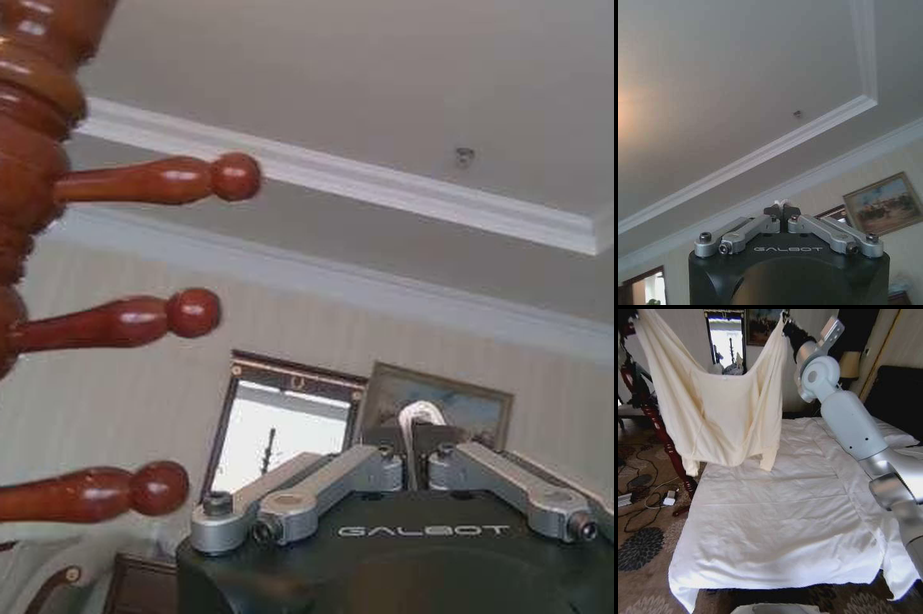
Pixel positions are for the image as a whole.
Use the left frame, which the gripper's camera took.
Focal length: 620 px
* **depth of point (317, 188) (feet):** 8.7
* **3D dist point (199, 37) to point (141, 30) (feet):** 0.7
* **depth reading for point (525, 391) (feet):** 11.5
